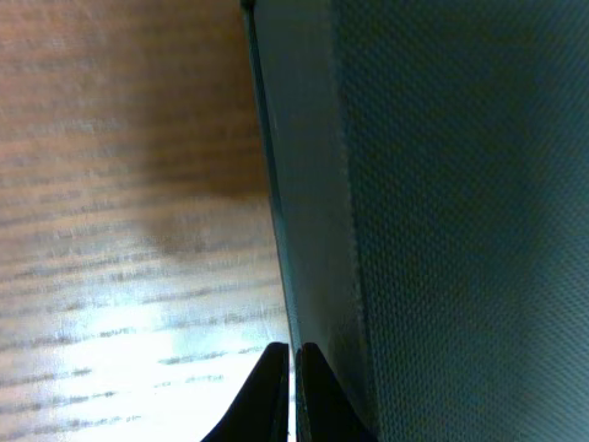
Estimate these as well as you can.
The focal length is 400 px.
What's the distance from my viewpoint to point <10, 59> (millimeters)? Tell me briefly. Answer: It's 111 mm away.
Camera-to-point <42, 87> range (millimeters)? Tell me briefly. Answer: Close to 114 mm.
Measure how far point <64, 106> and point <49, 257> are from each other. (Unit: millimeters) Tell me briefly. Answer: I'd say 47 mm.
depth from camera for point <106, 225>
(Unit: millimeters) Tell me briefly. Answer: Estimated at 125 mm.
